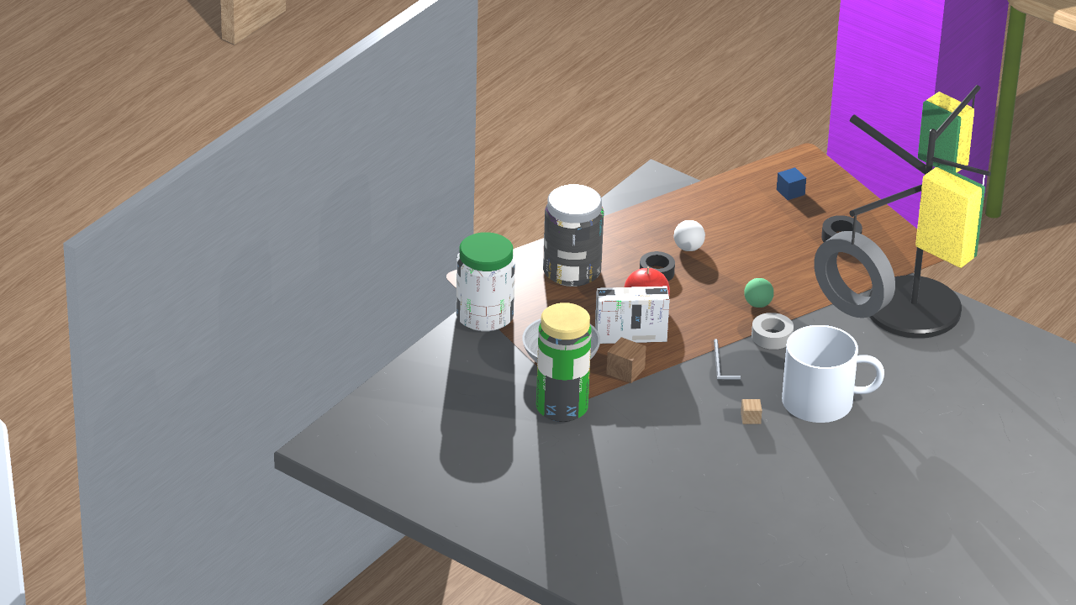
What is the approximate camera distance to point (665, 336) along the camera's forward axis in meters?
4.836

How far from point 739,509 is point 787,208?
0.655 meters

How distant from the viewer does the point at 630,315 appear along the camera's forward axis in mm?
4810

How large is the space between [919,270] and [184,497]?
1079 millimetres

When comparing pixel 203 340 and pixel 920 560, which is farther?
pixel 203 340

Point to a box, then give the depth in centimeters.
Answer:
(632, 314), 480.9 centimeters

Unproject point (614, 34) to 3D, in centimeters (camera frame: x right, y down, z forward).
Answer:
(14.4, -50.1, 685.3)

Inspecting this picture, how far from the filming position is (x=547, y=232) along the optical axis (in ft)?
16.073

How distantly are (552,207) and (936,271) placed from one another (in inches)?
61.37

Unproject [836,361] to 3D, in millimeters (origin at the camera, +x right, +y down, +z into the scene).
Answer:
(387, 77, 4759)

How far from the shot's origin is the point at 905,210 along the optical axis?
6271mm

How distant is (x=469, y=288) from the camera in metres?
4.807

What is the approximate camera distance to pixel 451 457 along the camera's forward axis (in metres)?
4.640

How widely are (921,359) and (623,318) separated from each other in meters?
0.398

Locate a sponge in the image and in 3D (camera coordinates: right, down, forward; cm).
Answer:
(950, 216), at (53.3, -11.1, 473.3)

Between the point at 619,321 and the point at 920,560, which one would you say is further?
the point at 619,321

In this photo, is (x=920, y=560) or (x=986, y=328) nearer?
(x=920, y=560)

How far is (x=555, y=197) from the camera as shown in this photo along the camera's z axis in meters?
4.889

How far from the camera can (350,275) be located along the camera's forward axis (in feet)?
17.250
